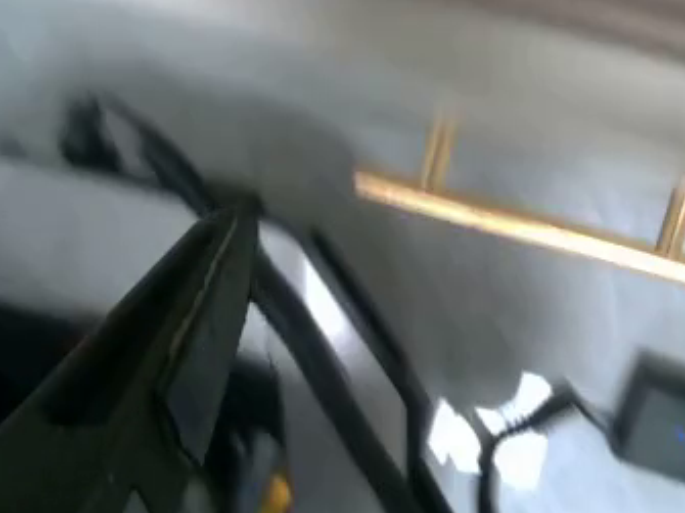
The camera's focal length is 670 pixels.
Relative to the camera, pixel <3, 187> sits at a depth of 55 centimeters.
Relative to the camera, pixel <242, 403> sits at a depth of 53 centimeters.
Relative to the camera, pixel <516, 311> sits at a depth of 74 centimeters.
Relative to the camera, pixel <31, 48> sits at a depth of 81 centimeters.
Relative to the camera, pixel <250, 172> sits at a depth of 78 centimeters.
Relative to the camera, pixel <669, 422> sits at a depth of 69 centimeters.
